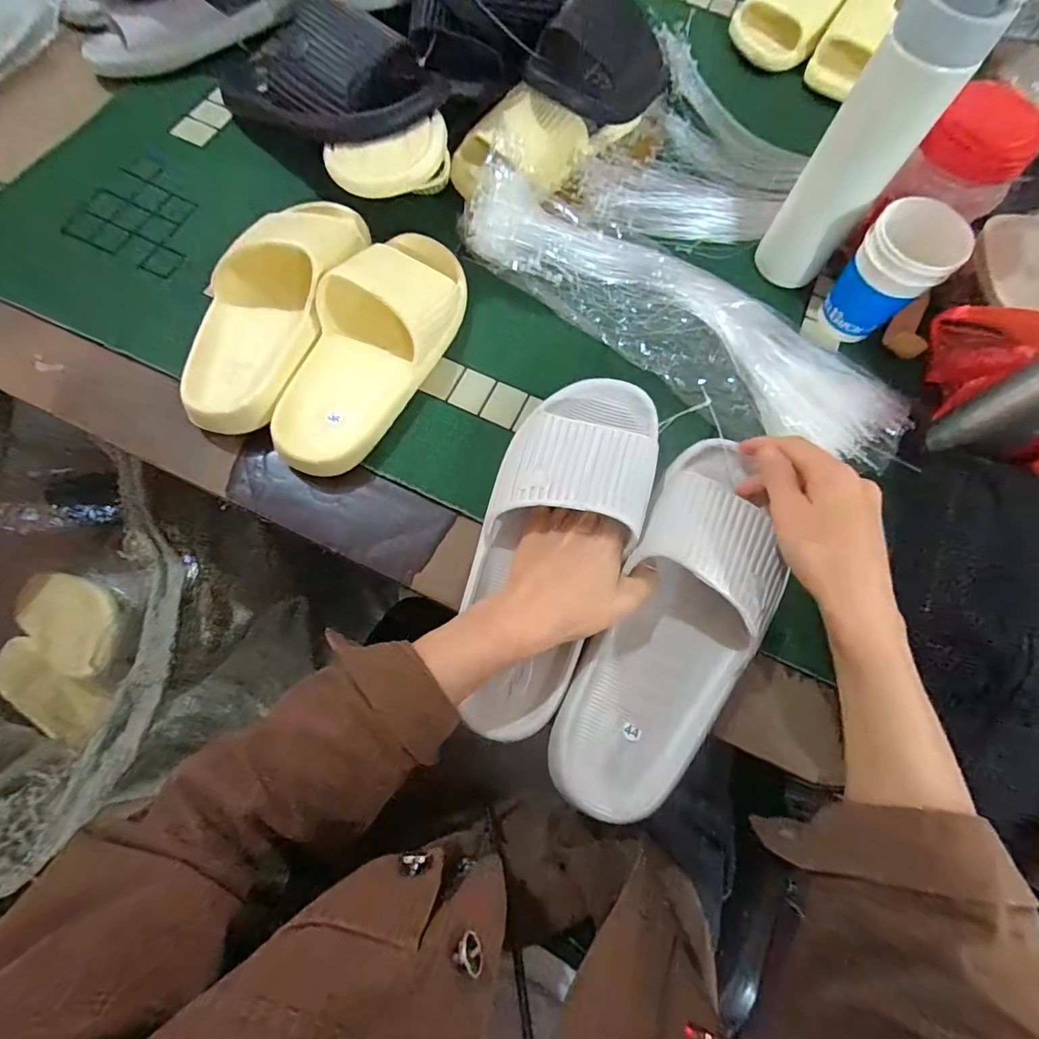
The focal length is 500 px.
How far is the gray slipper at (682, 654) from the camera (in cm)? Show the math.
Edges: (735, 446), (574, 807)
True span across the view ≈ 27.9 cm
Span in pixels = √((735 − 574)² + (807 − 446)²) = 395 px
Distance = focal length × true span / span in pixels = 500 × 27.9 / 395 = 35.3 cm
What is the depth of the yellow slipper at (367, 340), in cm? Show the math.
Edges: (435, 240), (287, 464)
True span across the view ≈ 22.1 cm
Span in pixels = √((435 − 287)² + (464 − 240)²) = 268 px
Distance = focal length × true span / span in pixels = 500 × 22.1 / 268 = 41.2 cm
